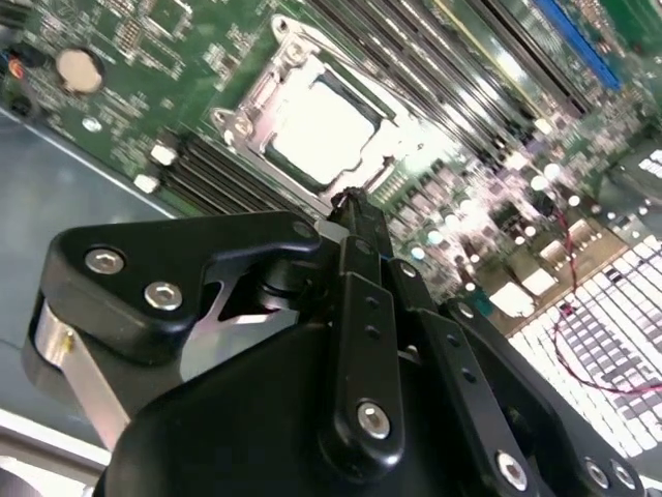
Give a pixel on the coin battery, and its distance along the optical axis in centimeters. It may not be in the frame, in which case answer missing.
[79, 69], 20 centimetres
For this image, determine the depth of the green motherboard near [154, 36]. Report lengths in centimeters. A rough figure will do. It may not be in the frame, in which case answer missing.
20 centimetres.
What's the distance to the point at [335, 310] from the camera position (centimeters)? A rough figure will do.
9 centimetres.
